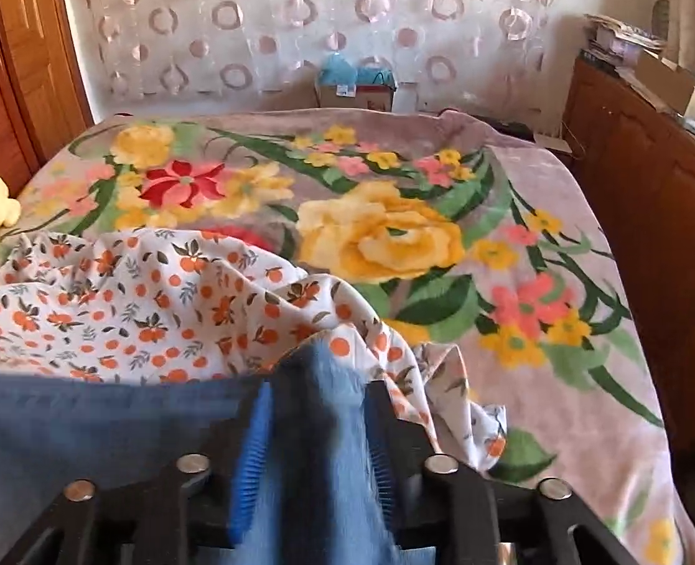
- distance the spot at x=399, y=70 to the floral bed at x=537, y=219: 106 cm
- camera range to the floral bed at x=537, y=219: 73 cm
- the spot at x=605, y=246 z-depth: 70 cm
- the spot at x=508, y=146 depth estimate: 96 cm
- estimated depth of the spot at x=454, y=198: 75 cm
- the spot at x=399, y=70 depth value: 145 cm
